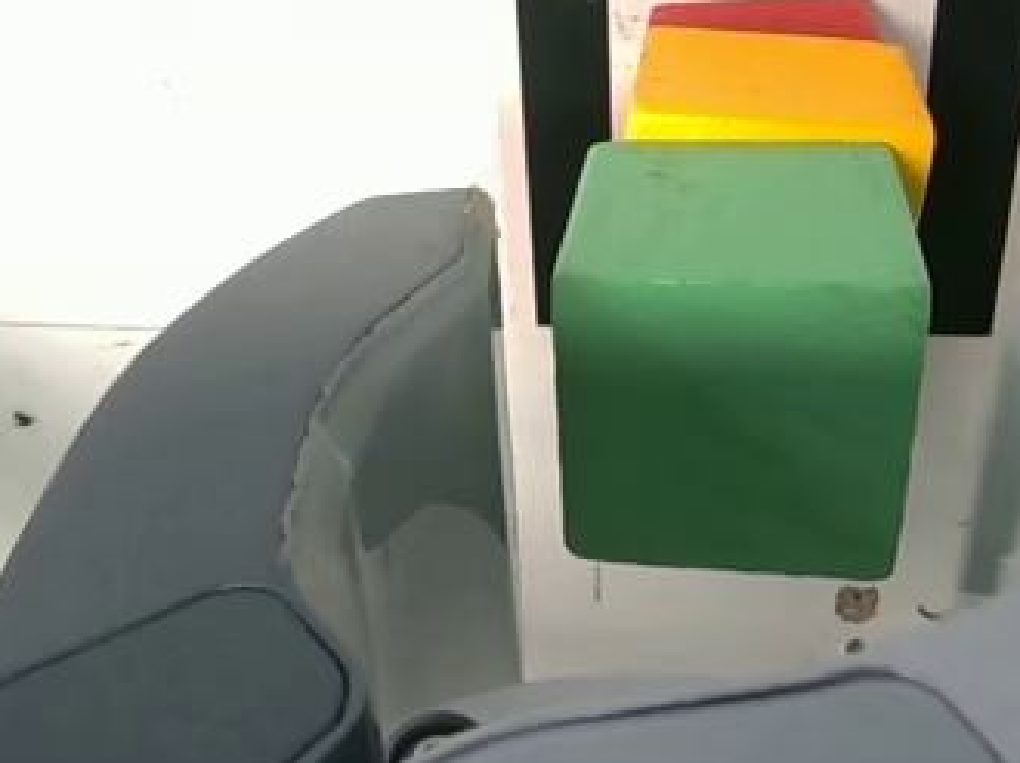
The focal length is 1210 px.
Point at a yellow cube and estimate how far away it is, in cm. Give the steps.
Position in the image: (712, 81)
Endpoints: (641, 59), (930, 137)
Apparent span = √((930 - 641)² + (137 - 59)²) = 299 px
Physical span ≈ 4.5 cm
Depth = focal length × physical span / apparent span = 1210 × 4.5 / 299 = 18.2 cm
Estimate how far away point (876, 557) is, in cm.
13.5
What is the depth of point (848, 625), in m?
0.30
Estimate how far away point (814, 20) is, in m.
0.22
